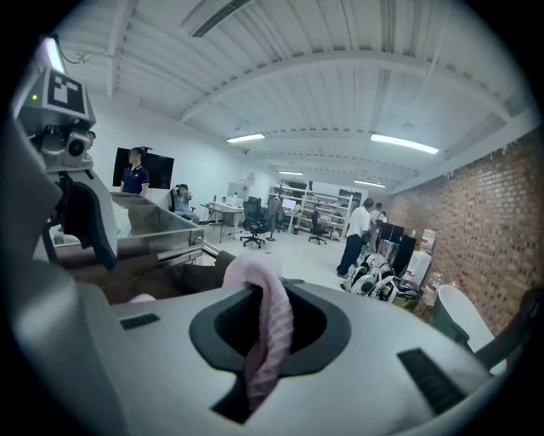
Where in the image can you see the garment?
[259,272]

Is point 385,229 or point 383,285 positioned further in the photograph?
point 385,229

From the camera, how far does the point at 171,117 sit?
7.371 feet

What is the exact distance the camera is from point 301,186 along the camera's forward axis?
16.683 feet

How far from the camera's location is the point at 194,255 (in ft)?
0.835

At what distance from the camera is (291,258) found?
2.718m

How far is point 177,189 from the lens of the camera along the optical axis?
2679 mm

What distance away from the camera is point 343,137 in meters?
2.239

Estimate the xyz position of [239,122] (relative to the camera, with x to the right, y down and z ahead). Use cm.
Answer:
(-82.5, -228.3, 272.0)

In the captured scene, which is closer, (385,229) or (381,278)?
(381,278)

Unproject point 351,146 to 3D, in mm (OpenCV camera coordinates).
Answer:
(2021, -1723, 2745)

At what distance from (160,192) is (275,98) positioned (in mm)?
3207

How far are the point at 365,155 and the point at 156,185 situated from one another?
207.36 inches

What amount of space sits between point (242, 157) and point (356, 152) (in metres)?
3.813

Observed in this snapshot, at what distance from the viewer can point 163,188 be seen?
93.06 inches

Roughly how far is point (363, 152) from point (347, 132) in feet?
3.387

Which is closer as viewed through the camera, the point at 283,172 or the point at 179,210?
the point at 179,210

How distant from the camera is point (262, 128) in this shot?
290.9 cm
